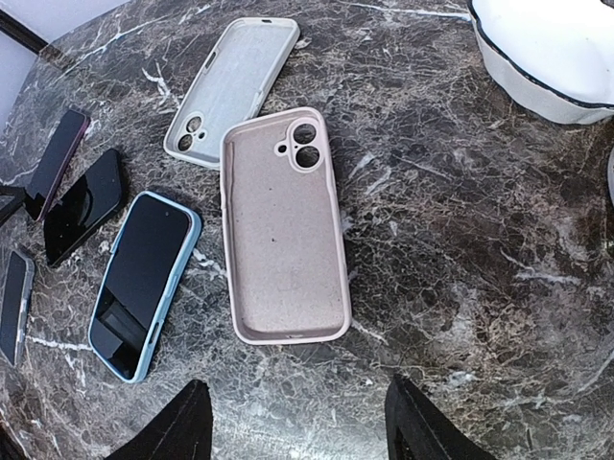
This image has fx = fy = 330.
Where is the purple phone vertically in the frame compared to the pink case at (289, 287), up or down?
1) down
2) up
2
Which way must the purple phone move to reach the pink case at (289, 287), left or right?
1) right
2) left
1
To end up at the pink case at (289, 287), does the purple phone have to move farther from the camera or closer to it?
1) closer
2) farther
1
